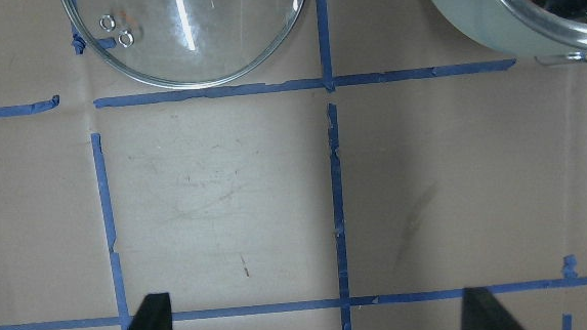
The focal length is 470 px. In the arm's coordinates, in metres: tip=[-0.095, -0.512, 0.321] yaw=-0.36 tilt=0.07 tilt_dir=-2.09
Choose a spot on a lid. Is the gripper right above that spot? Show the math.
Lid: at (233, 18)
Where the gripper would land: (291, 133)
Error right in the image ≈ -0.057 m
Error up in the image ≈ 0.114 m
Image right, in the arm's axes = (cos(yaw), sin(yaw)) = (cos(-0.36), sin(-0.36)) = (0.936, -0.352)
Image up, in the arm's axes = (-sin(yaw), cos(yaw)) = (0.352, 0.936)
Move = error right × image right + error up × image up = -0.057 × (0.936, -0.352) + 0.114 × (0.352, 0.936) = (-0.013, 0.127) m
Goal = tip + move = (-0.095, -0.512) + (-0.013, 0.127) = (-0.108, -0.385) m
Distance to move = √((-0.013)² + 0.127²) = 0.128 m
Lined up (within 0.02 m)? 0.128 ≥ 0.02, so no
